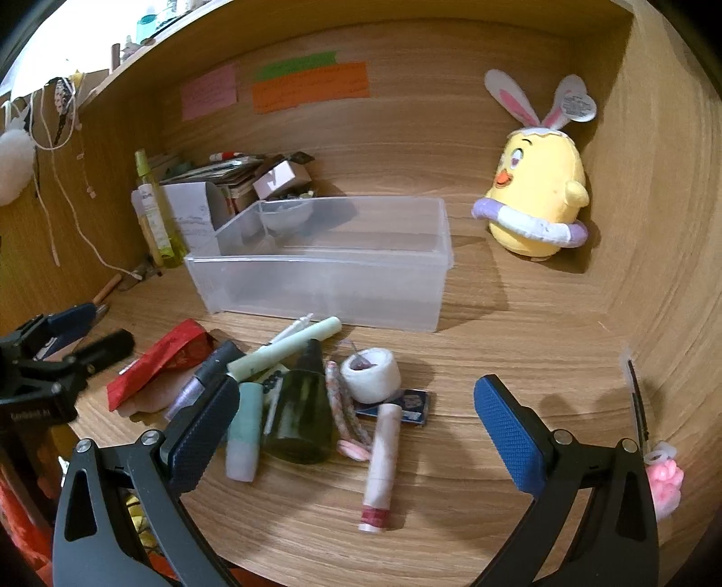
which nearer the spot at pixel (228, 193) or the spot at pixel (205, 428) = spot at pixel (205, 428)
range to the spot at pixel (353, 334) (m) = 0.255
farther-by the spot at pixel (323, 142) vs the spot at pixel (371, 341) (m) = 0.167
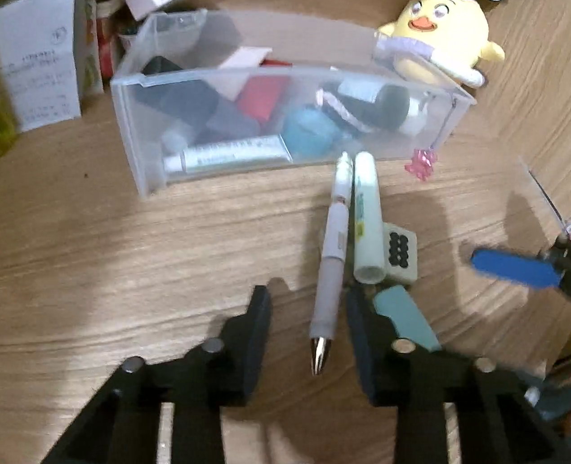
which nearer the spot at pixel (223, 39) or the spot at pixel (520, 148) = spot at pixel (223, 39)
range to the spot at pixel (274, 254) (m) = 0.150
farther-by the spot at pixel (483, 44) vs the spot at pixel (171, 246) (m) = 0.100
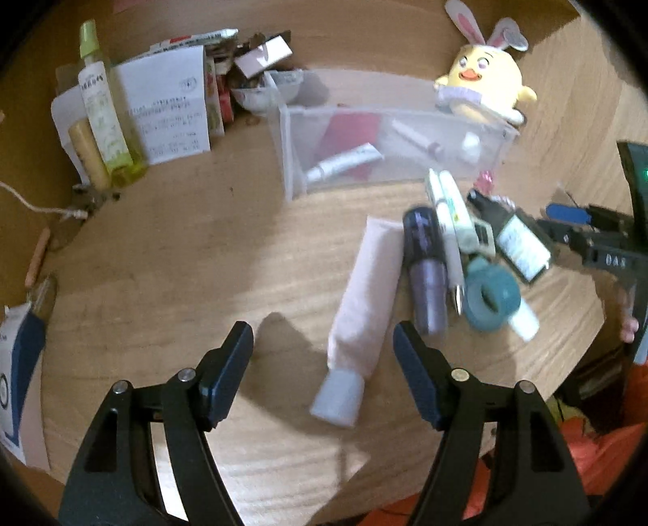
which nearer the spot at pixel (150, 96) or the spot at pixel (210, 109) = spot at pixel (150, 96)
range to the spot at pixel (232, 316) (m) = 0.138
farther-by the spot at pixel (241, 132) vs the spot at pixel (113, 293) (m) = 0.144
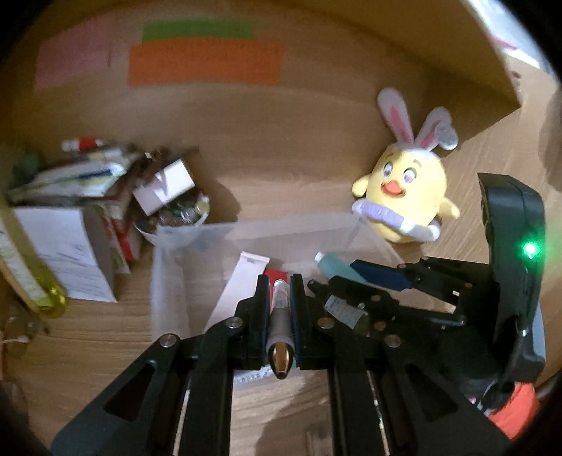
which nearer the spot at pixel (455, 279) or the spot at pixel (293, 203) = spot at pixel (455, 279)
range to the spot at pixel (205, 231) (m) = 0.216
farther-by the spot at pixel (185, 316) vs the spot at pixel (361, 300) (m) = 0.066
